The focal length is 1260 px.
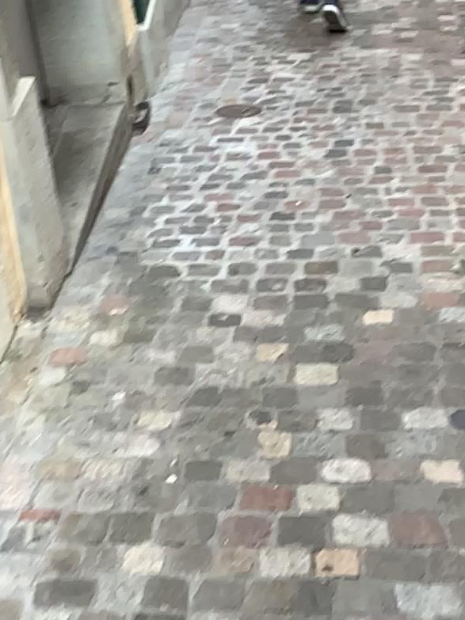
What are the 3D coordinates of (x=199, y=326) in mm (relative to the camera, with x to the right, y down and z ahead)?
(-84, 41, 3214)

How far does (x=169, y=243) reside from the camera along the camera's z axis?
3701mm

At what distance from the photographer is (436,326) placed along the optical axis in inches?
124

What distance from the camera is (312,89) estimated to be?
4.96 meters

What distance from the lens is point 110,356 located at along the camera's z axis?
3095 millimetres

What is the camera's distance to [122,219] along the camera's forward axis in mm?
3891

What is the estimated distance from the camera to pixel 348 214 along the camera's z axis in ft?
12.5

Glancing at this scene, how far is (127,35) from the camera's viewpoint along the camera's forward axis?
4.69 meters

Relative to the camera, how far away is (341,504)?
249 cm

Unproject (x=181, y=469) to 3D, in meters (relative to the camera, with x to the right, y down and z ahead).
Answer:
(-0.11, 0.33, 2.63)

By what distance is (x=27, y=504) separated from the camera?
2539 mm
